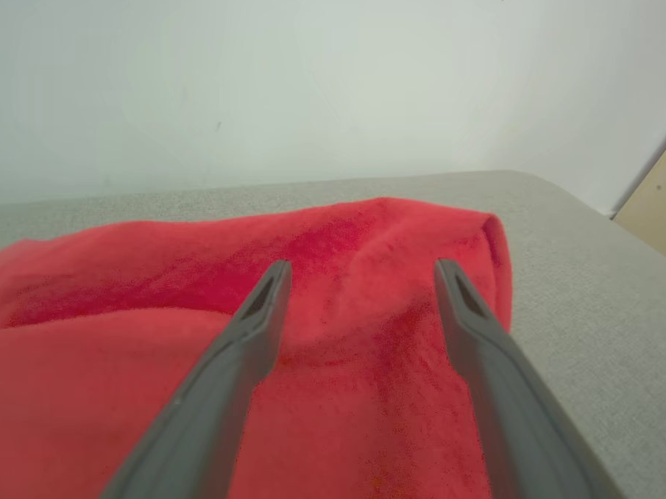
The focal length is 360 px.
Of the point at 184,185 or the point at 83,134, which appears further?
the point at 184,185

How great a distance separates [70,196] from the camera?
0.428 m

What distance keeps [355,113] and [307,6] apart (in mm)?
145

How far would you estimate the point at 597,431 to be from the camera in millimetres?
192

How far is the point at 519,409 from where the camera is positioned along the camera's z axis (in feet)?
0.206

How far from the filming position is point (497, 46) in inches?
21.19

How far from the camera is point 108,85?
1.250 ft

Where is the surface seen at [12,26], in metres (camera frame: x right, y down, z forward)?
(-0.280, -0.195, 0.324)

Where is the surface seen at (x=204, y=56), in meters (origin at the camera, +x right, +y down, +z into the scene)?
(-0.136, -0.207, 0.400)

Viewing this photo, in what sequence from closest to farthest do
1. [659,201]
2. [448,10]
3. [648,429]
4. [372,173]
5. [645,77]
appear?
1. [648,429]
2. [448,10]
3. [372,173]
4. [645,77]
5. [659,201]

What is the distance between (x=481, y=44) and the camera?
1.727 ft

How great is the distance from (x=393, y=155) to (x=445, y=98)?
0.390ft

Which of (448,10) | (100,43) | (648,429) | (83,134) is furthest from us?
(448,10)

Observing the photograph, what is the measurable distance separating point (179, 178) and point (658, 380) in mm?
523

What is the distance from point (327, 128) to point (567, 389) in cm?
42.3

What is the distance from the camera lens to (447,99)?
0.563 m

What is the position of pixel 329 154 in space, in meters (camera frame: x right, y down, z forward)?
(-0.003, -0.139, 0.536)

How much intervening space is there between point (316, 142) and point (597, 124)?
67.4 centimetres

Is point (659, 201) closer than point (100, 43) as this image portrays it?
No

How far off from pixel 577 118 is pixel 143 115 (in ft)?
2.611

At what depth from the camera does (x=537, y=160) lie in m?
0.752

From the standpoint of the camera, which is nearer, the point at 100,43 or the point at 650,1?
the point at 100,43

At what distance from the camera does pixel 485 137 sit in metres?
0.647
